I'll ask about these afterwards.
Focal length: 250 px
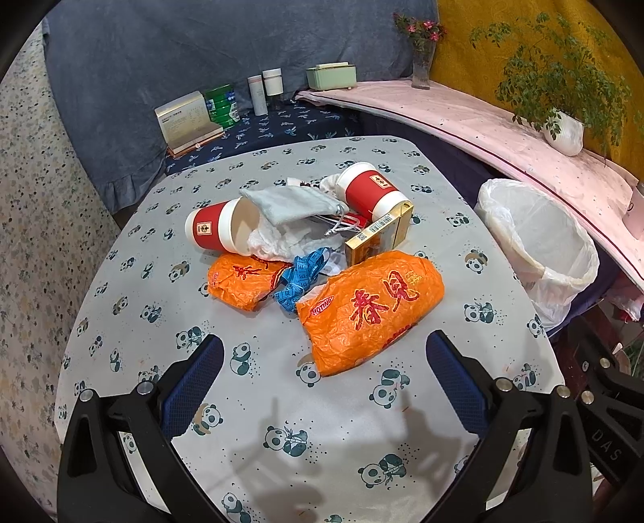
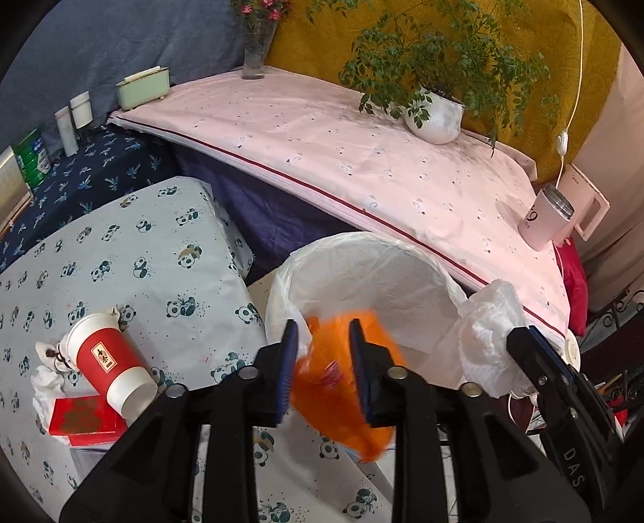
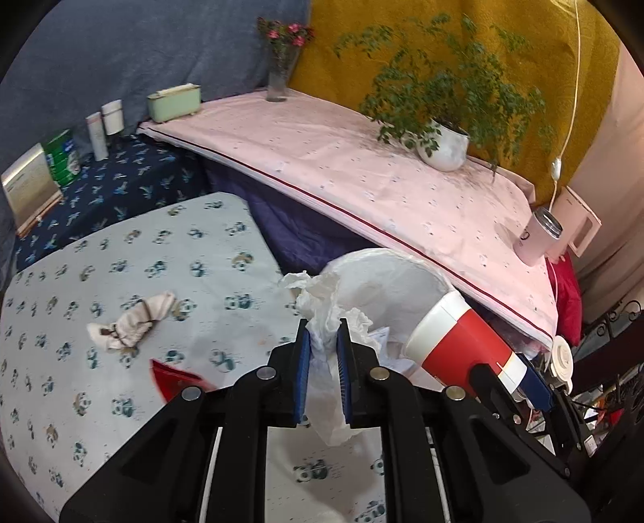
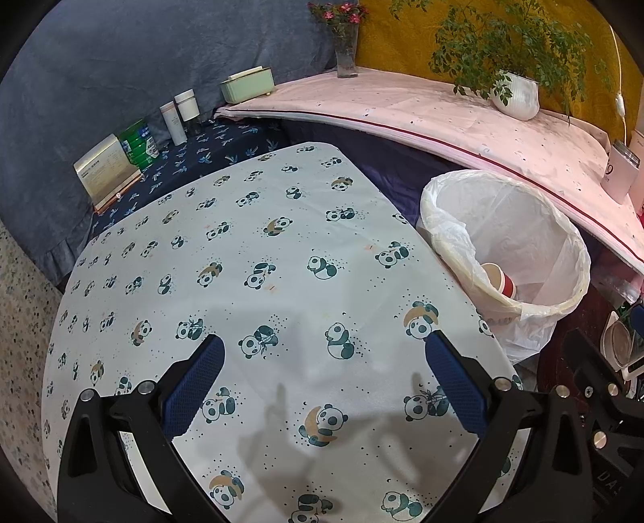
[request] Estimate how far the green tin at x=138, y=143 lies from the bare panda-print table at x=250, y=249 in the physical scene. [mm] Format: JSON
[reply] {"value_mm": 808}
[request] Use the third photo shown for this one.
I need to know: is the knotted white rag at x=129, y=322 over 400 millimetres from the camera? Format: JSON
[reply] {"value": false}
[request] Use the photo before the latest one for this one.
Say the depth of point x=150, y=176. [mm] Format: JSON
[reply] {"value_mm": 572}
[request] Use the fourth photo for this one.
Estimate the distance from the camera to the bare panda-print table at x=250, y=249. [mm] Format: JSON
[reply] {"value_mm": 284}
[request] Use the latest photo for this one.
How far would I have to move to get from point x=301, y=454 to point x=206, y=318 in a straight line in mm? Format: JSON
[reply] {"value_mm": 161}
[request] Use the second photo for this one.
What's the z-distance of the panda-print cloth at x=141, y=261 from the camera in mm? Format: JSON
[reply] {"value_mm": 256}
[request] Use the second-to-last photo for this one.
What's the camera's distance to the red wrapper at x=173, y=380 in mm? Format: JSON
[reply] {"value_mm": 154}
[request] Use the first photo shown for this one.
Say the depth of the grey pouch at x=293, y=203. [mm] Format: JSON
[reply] {"value_mm": 233}
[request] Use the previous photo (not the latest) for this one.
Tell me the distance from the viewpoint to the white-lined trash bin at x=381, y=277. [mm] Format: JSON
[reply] {"value_mm": 438}
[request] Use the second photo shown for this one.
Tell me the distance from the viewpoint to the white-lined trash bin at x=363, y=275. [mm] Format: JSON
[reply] {"value_mm": 373}
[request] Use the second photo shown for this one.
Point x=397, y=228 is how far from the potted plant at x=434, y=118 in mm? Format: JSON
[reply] {"value_mm": 395}
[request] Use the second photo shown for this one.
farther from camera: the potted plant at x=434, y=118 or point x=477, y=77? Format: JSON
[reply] {"value": "potted plant at x=434, y=118"}
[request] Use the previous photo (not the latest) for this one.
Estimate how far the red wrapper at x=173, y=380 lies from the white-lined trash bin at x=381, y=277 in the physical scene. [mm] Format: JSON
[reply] {"value_mm": 369}
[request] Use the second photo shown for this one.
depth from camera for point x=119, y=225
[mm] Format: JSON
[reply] {"value_mm": 285}
